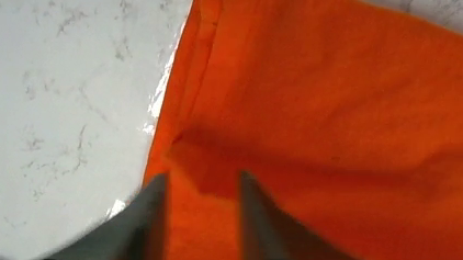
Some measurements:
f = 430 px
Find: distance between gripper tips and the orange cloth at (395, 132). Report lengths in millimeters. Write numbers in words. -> One hundred three millimetres.
